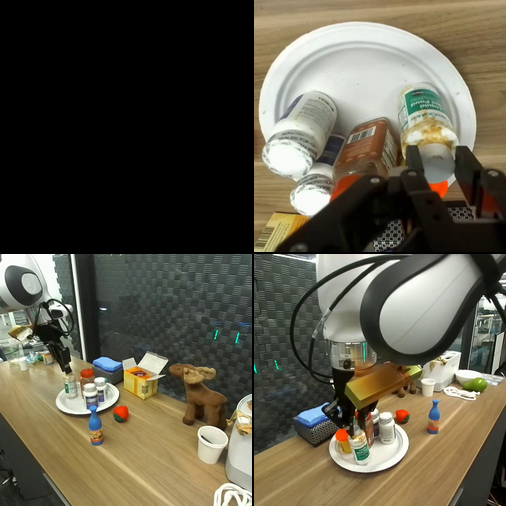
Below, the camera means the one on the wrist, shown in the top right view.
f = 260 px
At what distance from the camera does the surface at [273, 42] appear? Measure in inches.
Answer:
It's about 9.8 inches away.
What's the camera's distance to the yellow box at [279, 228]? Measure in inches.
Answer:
The yellow box at [279, 228] sits about 13.5 inches away.
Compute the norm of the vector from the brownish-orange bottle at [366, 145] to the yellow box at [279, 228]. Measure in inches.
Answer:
Estimated: 7.9 inches.
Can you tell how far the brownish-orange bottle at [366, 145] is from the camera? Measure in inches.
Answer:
Roughly 9.1 inches.
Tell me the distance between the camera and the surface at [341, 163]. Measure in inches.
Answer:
It's 8.8 inches away.
